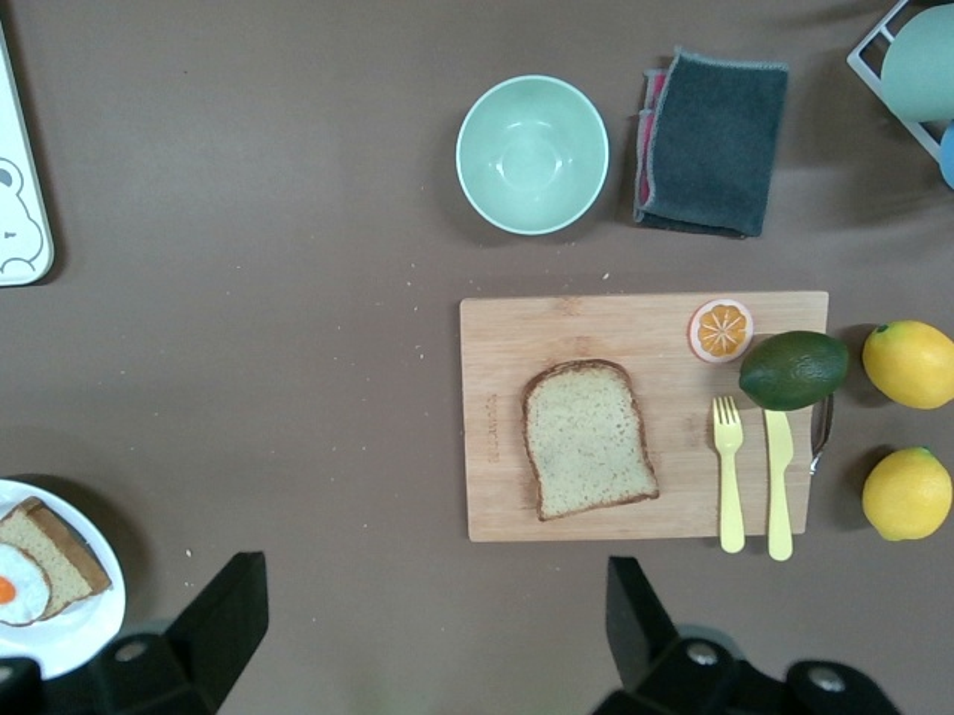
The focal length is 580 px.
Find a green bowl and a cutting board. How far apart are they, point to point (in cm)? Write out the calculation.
Green bowl: at (531, 140), depth ≈ 48.4 cm
Cutting board: at (512, 335), depth ≈ 52.4 cm
Gap in the image plane ≈ 16.3 cm
Depth gap = 52.4 − 48.4 = 4.0 cm
Distance = √(gap in the image plane² + depth gap²) = √(16.3² + 4.0²) = 16.8 cm
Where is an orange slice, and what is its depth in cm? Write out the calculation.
Pixel: (723, 326)
Opposite edges: (689, 330), (753, 330)
Size in the image = 753 − 689 = 64 px
Real size ≈ 5.7 cm
Distance = focal length × real size / size in the image = 580 × 5.7 / 64 = 51.7 cm
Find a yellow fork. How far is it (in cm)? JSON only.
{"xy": [726, 425], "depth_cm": 52.5}
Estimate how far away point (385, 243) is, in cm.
52.2
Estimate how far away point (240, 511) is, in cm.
58.1
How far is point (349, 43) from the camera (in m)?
0.49
